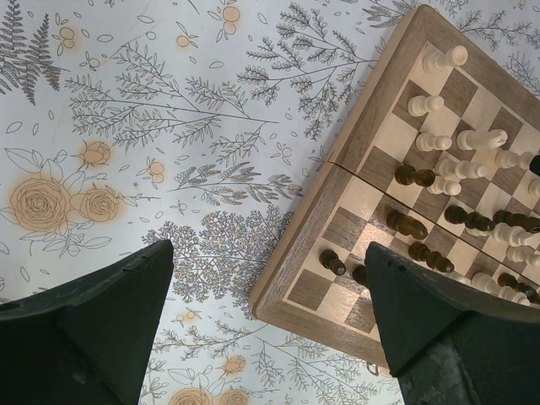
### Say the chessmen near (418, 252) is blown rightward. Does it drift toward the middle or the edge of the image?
The edge.

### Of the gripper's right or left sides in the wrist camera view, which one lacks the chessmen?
Left.

